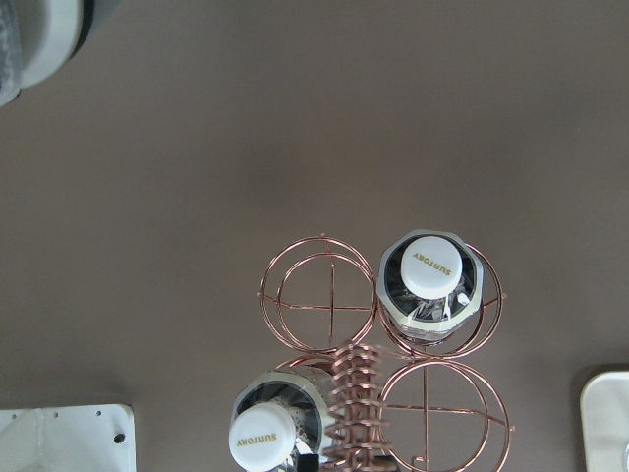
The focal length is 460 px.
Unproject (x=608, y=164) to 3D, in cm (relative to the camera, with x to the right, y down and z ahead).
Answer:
(32.8, -8.3, 51.0)

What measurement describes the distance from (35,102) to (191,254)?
31.6cm

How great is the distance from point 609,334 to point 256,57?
0.527 meters

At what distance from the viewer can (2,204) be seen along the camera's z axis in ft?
2.042

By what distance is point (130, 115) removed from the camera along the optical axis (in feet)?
1.990

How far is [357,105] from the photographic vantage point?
56.1 centimetres

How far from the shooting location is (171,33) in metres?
0.610

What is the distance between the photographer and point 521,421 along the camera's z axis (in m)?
0.497

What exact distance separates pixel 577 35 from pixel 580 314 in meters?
0.320

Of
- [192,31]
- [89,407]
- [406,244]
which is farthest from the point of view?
[192,31]

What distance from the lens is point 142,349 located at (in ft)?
1.868

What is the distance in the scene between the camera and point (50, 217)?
0.609 meters

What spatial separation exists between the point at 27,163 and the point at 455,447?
0.653 meters

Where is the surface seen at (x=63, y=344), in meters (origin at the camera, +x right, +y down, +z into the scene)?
(-0.323, 0.136, 0.586)

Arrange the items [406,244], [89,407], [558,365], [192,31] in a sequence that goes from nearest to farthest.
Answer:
1. [406,244]
2. [558,365]
3. [89,407]
4. [192,31]

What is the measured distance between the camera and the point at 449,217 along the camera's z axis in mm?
530

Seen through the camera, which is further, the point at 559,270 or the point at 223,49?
the point at 223,49

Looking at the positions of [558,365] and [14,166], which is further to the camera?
[14,166]

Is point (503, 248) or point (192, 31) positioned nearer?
point (503, 248)

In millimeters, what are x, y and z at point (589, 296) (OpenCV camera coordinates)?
(300, 63, 499)

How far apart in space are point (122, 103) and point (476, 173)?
46.3cm

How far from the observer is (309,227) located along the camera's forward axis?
55.5 cm

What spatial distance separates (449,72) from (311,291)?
0.311 metres
